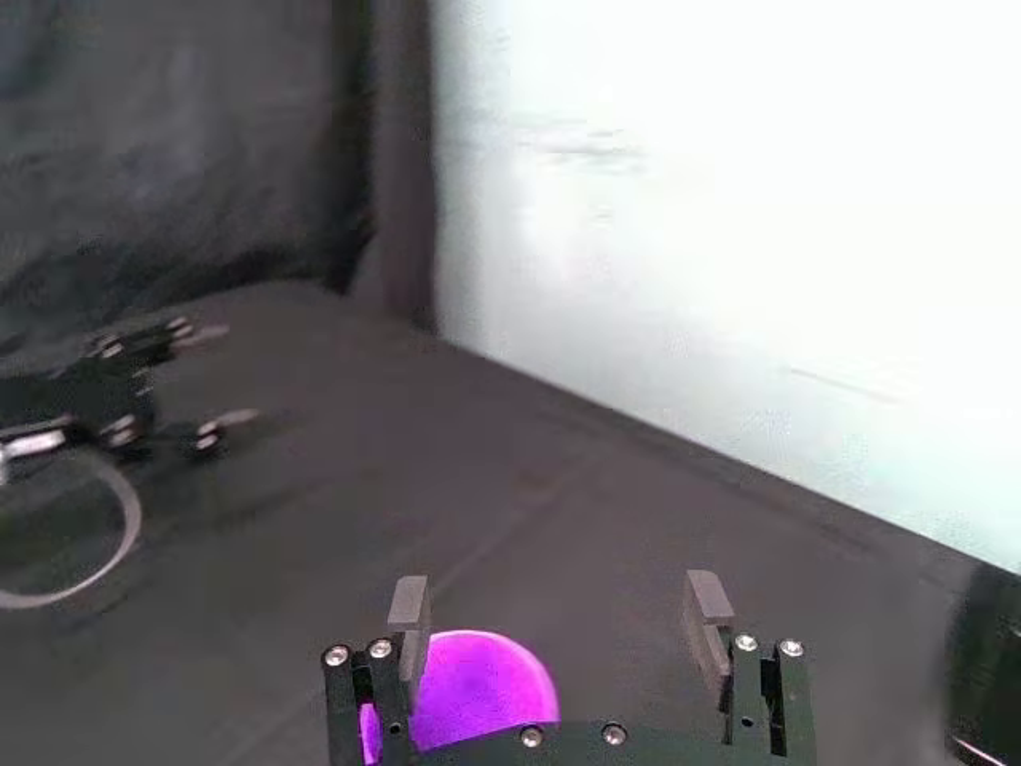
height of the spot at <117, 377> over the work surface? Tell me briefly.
It's 0.128 m up.
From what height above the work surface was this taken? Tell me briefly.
The camera is at 0.300 m.
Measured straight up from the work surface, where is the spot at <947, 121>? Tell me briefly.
It's 0.220 m up.
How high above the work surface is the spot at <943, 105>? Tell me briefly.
Its height is 0.232 m.
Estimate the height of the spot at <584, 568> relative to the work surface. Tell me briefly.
It's 0.000 m up.
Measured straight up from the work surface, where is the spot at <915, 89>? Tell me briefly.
Its height is 0.243 m.
